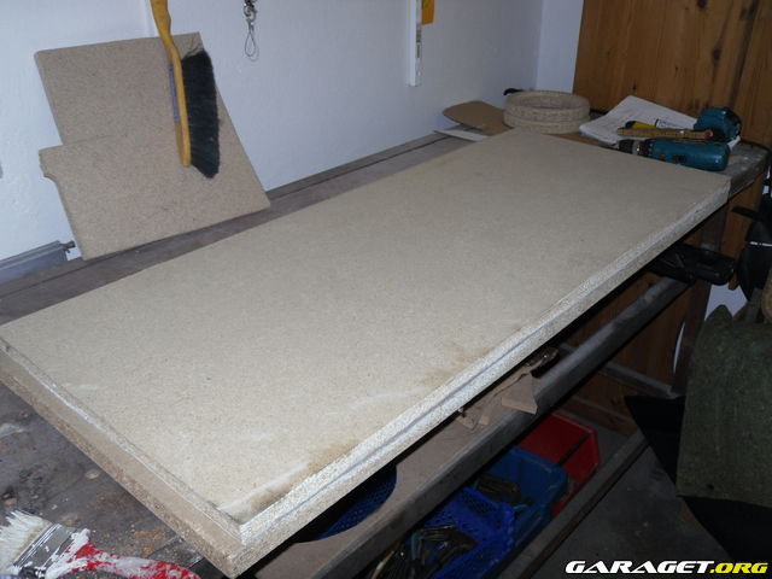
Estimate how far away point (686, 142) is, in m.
1.730
